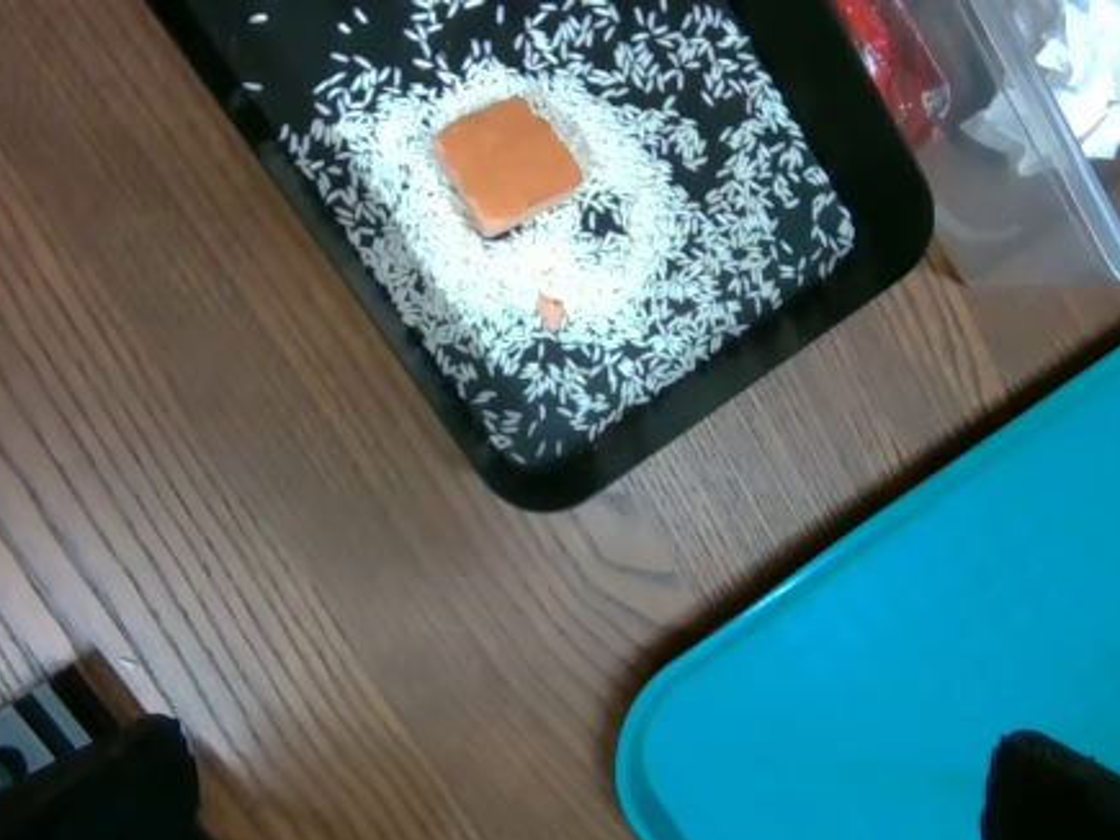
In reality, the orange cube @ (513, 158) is 3.9 cm wide.
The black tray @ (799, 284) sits 32.8 cm from the camera.
